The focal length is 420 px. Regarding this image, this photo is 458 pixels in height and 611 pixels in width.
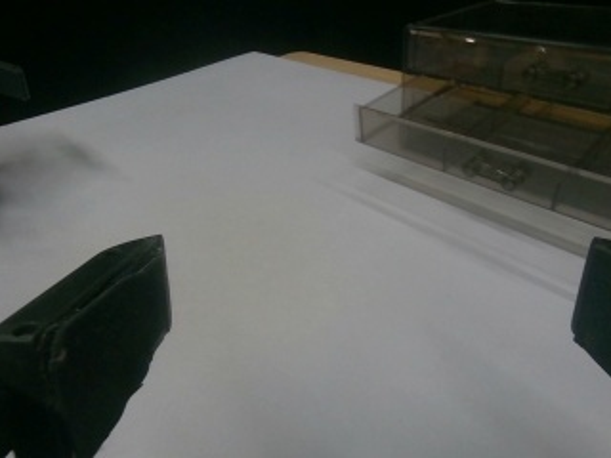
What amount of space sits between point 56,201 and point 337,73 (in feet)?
1.236

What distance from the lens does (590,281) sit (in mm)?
81

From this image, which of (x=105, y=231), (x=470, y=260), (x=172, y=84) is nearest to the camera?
(x=470, y=260)

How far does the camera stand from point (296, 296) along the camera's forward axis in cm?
24.5

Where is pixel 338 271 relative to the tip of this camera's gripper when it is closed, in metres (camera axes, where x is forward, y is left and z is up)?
(0.146, -0.006, -0.020)

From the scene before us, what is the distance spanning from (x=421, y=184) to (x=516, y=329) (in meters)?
0.148

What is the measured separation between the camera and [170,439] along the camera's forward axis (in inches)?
7.28

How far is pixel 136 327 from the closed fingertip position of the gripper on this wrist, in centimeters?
5.8

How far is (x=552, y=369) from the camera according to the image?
7.40 inches

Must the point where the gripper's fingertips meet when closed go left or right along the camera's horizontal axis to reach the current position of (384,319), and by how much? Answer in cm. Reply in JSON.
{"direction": "right", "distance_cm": 2.8}

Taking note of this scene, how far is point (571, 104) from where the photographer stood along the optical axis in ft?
0.827

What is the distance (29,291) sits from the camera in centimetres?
27.5

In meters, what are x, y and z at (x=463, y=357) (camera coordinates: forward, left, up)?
(0.199, -0.077, -0.063)

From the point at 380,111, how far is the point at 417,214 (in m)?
0.077

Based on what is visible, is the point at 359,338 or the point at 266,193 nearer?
the point at 359,338

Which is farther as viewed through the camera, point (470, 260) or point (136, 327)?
point (470, 260)

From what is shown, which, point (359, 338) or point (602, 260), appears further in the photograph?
point (359, 338)

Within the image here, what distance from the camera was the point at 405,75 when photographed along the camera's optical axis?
336 mm

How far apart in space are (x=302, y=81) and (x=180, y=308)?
0.399 metres

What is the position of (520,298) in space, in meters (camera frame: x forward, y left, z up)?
(0.223, -0.119, -0.039)

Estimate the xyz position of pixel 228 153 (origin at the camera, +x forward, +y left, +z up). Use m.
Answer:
(0.404, 0.074, 0.073)

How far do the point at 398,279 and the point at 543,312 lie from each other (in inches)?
3.13

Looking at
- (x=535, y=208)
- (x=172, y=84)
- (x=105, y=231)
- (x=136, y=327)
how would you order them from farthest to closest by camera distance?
(x=172, y=84)
(x=105, y=231)
(x=535, y=208)
(x=136, y=327)

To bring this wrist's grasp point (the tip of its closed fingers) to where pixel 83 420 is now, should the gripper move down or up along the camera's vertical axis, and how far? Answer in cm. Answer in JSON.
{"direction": "down", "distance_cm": 2.2}

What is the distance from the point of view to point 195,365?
215 mm

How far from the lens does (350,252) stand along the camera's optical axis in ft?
0.887

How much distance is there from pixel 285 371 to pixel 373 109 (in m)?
0.187
